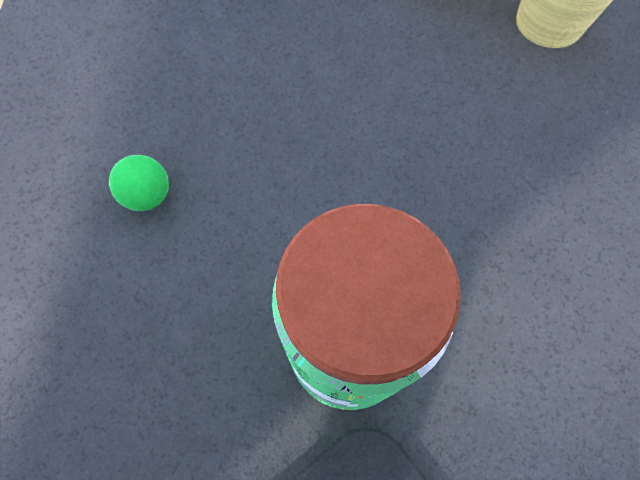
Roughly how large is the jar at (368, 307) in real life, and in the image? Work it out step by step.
Actual size ≈ 7.5 cm
Opposite edges: (322, 214), (407, 384)
Size in pixels = √((407 − 322)² + (384 − 214)²) = 190 px
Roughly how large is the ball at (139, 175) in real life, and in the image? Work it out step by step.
Actual size ≈ 3.8 cm
Opposite edges: (139, 155), (139, 210)
Size in pixels = 210 − 155 = 55 px
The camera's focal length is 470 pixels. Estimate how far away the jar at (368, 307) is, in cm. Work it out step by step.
Distance = focal length × actual size ÷ size in pixels = 470 × 7.5 ÷ 190 = 18.6 cm
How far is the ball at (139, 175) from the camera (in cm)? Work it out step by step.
Distance = focal length × actual size ÷ size in pixels = 470 × 3.8 ÷ 55 = 32.5 cm
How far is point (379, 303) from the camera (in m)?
0.176
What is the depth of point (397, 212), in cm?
19.1
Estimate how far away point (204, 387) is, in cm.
30.0
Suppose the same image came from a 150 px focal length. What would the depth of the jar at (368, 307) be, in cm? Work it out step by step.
Distance = focal length × actual size ÷ size in pixels = 150 × 7.5 ÷ 190 = 5.9 cm
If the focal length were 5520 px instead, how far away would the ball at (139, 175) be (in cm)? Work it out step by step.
Distance = focal length × actual size ÷ size in pixels = 5520 × 3.8 ÷ 55 = 381.4 cm
